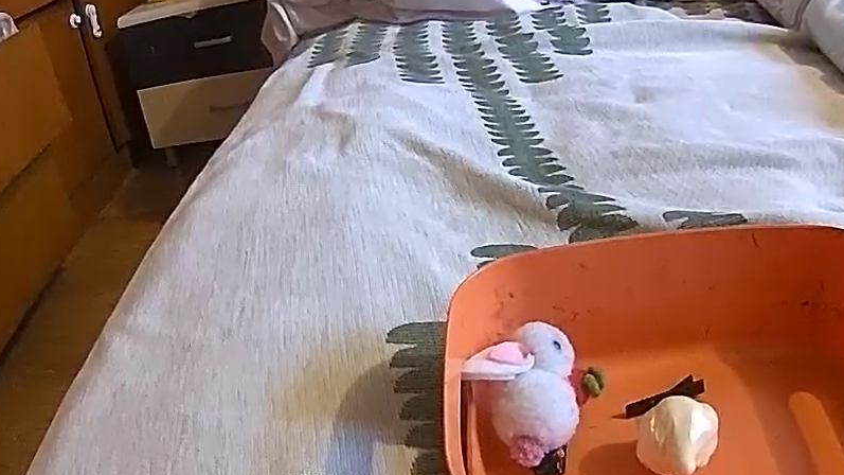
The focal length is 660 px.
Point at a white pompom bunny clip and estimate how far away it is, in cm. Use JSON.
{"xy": [538, 388], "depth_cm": 25.6}
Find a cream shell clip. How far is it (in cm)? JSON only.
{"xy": [675, 437], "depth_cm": 23.7}
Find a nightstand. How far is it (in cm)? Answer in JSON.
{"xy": [194, 65], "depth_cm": 138.5}
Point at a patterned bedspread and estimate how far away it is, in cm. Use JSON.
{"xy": [399, 128], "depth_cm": 52.8}
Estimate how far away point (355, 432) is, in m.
0.288
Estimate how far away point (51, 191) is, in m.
1.032
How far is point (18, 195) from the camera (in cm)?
92.3
